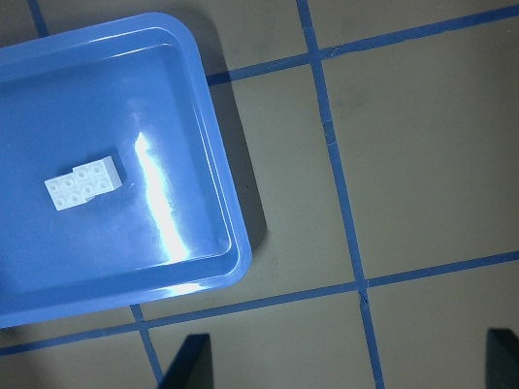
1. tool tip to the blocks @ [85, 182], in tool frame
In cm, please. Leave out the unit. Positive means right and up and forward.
[-23.3, +2.2, +28.1]
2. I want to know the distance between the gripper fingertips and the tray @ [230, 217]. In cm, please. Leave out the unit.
29.0
